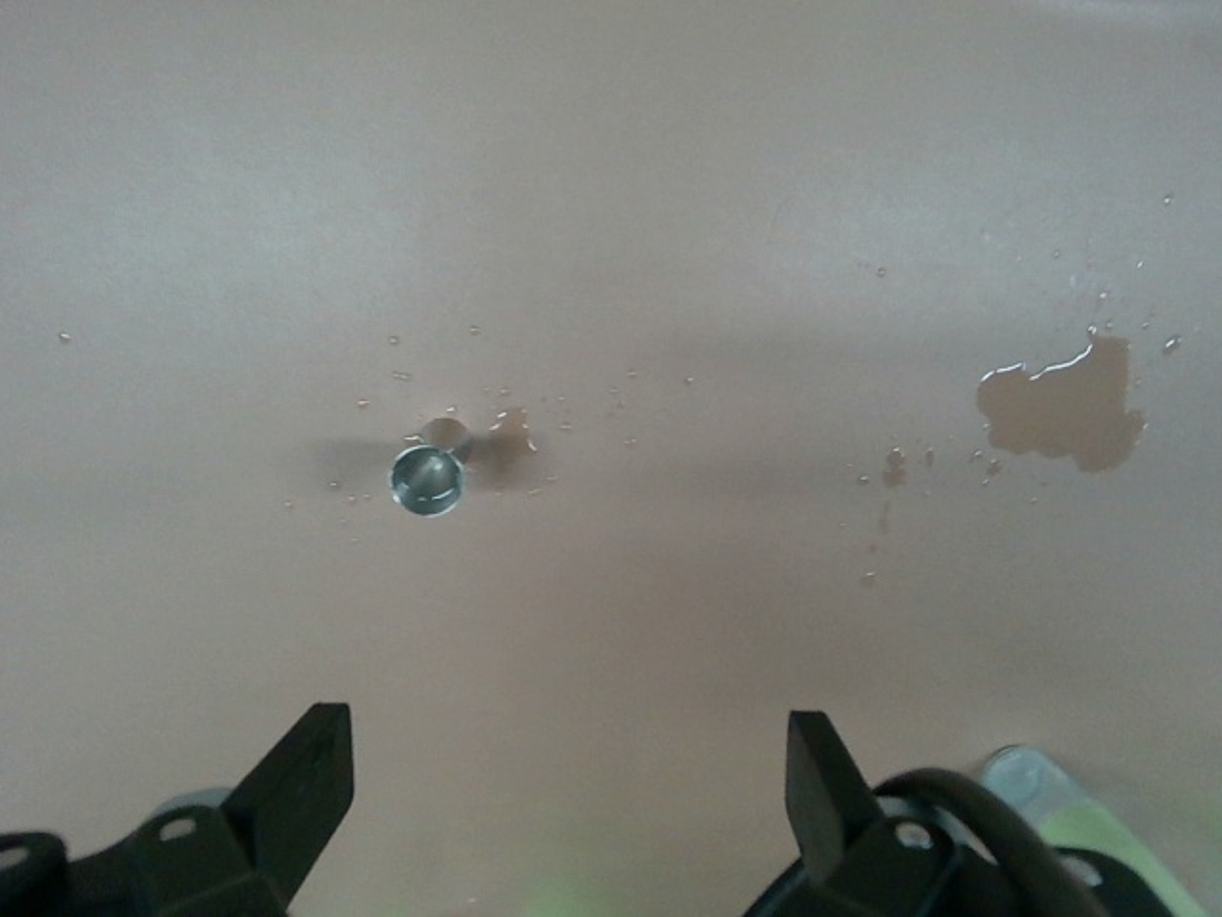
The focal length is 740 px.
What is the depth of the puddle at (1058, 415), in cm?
67.7
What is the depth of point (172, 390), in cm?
55.7
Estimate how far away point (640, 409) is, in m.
0.604
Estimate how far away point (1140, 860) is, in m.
0.592
